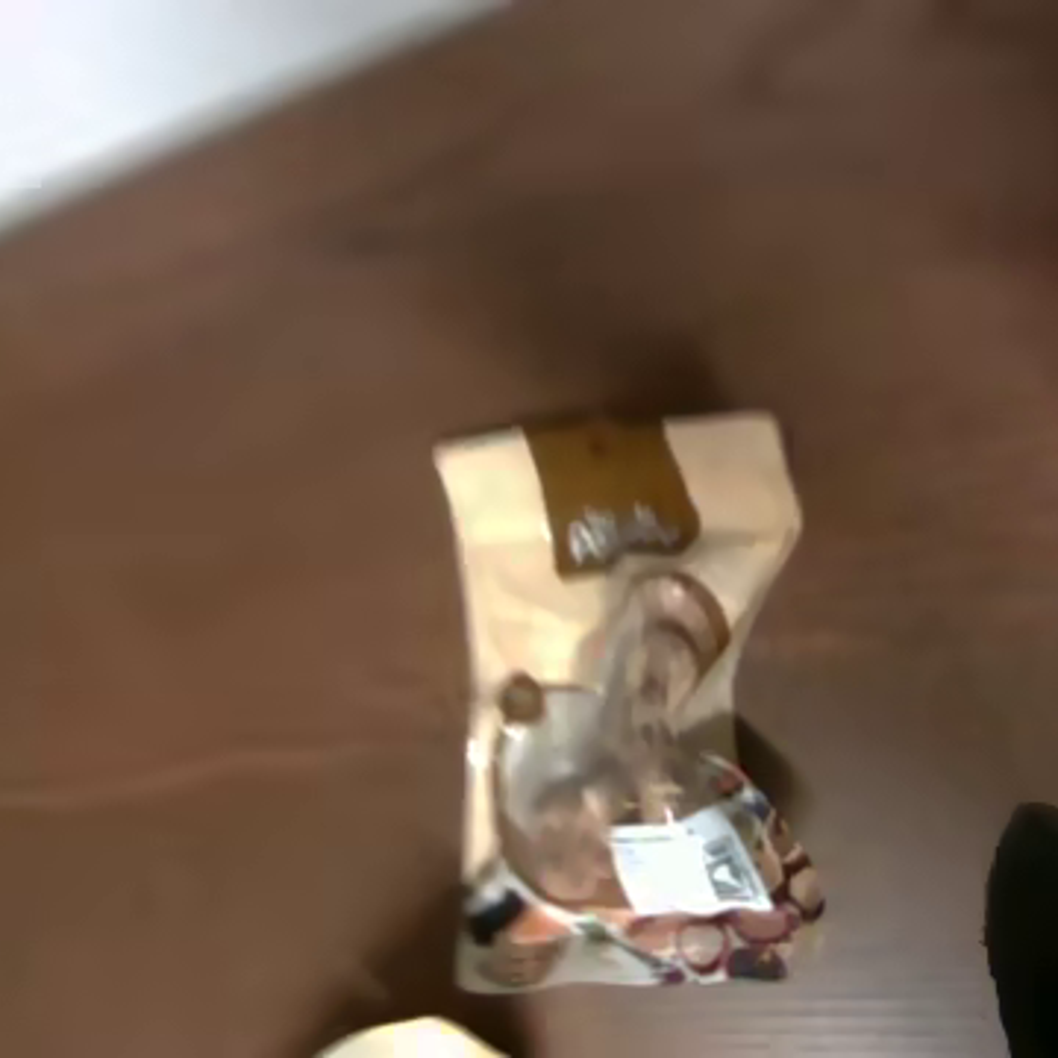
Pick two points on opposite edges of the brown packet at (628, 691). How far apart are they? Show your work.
Real size ≈ 21.4 cm
Endpoints: (617, 423), (642, 983)
Size in the image = √((642 − 617)² + (983 − 423)²) = 561 px
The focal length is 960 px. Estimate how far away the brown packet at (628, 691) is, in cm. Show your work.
Depth = focal length × real size ÷ size in the image = 960 × 21.4 ÷ 561 = 36.6 cm
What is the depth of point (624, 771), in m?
0.359
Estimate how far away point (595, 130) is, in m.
0.456
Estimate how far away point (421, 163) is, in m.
0.488
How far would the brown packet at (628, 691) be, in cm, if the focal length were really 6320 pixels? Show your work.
Depth = focal length × real size ÷ size in the image = 6320 × 21.4 ÷ 561 = 241.1 cm
